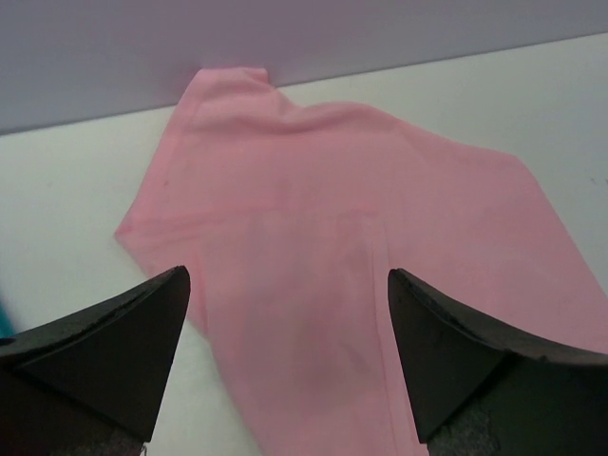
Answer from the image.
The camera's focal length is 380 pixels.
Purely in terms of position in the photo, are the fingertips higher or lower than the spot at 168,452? higher
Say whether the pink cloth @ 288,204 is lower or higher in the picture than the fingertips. higher
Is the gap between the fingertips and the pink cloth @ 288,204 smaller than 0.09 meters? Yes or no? no
